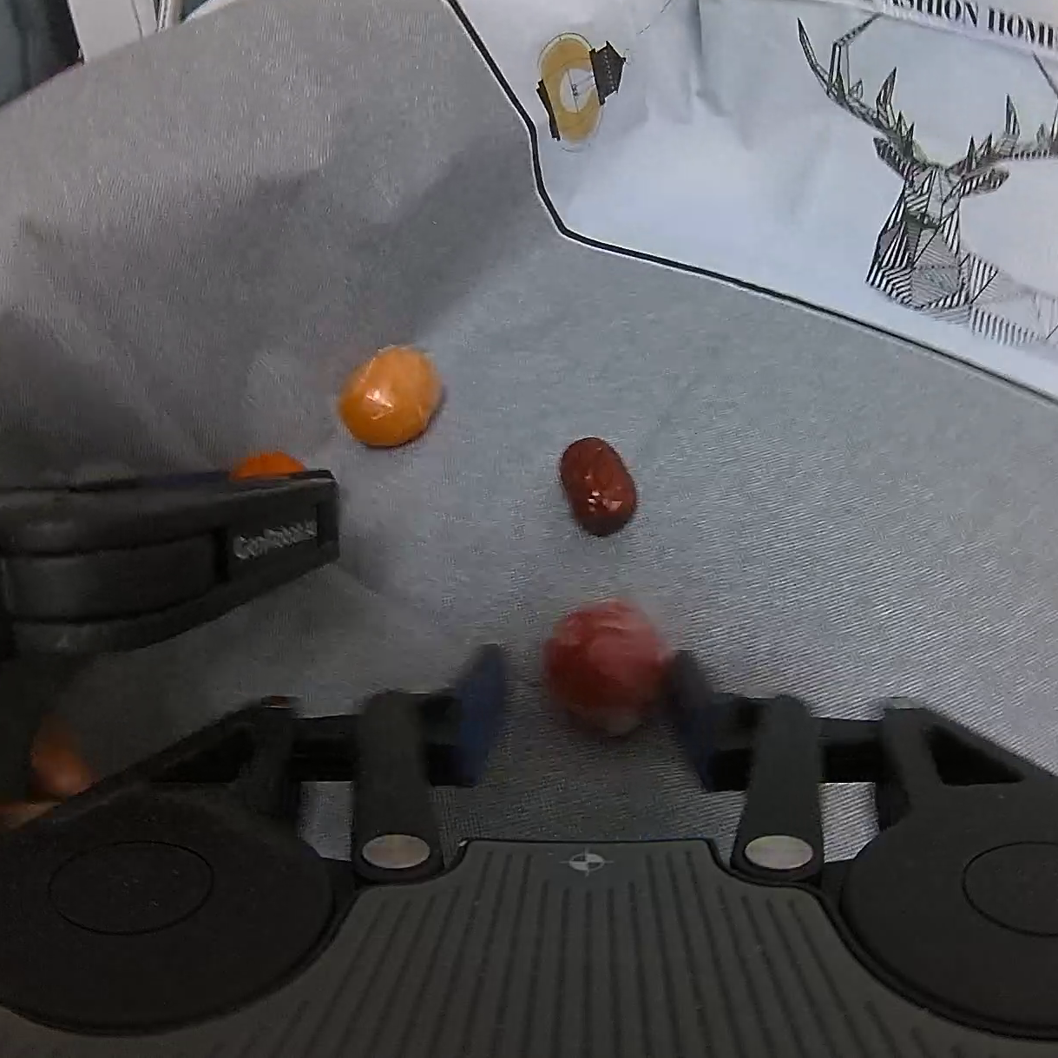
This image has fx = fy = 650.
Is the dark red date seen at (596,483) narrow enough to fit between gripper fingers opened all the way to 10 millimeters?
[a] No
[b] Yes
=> [a]
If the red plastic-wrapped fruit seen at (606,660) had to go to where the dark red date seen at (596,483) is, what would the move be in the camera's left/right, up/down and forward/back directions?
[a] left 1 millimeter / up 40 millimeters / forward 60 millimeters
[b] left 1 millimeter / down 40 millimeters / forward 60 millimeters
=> [a]
